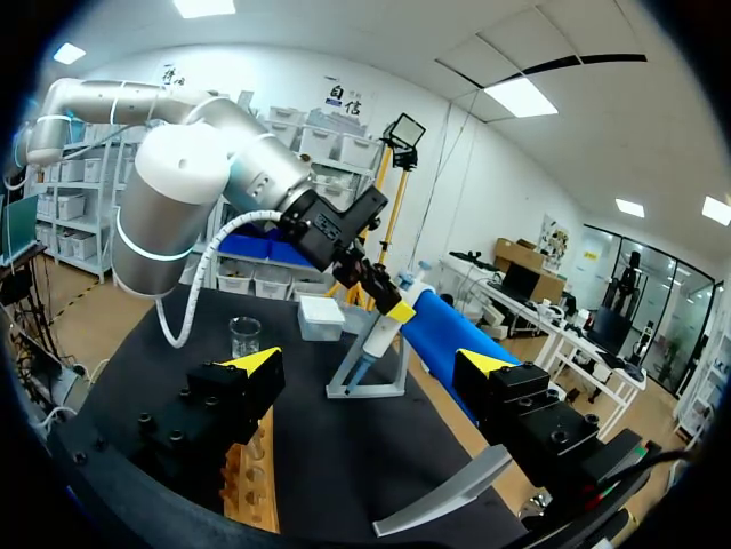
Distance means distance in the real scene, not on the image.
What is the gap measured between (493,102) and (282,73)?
7.301 ft

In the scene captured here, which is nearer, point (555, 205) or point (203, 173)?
point (203, 173)

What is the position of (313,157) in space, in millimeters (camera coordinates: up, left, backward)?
(831, 428, -1645)

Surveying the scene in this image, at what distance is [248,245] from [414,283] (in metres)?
1.65

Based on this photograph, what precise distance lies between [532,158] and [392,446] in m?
4.12

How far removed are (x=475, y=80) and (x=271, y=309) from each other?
254.6cm

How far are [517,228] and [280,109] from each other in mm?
3457

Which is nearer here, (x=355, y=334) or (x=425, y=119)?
(x=355, y=334)

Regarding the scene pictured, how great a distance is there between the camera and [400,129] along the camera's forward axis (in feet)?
5.03

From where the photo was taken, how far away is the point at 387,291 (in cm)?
25.4

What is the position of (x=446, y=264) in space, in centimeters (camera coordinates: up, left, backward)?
(3.4, -78.6, -242.9)

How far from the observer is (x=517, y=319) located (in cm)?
275.7

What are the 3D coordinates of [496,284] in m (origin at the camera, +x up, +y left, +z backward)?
(-0.145, -1.128, -1.955)

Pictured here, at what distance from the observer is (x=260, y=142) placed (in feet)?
0.73

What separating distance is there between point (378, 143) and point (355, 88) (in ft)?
2.98

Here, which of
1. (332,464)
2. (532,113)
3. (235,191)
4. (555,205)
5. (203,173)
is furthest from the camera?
(555,205)

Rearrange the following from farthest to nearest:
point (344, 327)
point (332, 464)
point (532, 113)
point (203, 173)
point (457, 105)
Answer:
point (457, 105) > point (532, 113) > point (344, 327) > point (332, 464) > point (203, 173)

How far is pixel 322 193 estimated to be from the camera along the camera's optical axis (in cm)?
172.8

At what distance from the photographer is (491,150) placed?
8.665 ft

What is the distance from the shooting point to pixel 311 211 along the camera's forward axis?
24.8 cm

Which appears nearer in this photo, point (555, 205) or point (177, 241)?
point (177, 241)

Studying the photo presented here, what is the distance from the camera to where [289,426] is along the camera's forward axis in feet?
1.05

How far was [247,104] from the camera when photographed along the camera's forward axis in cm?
133.5
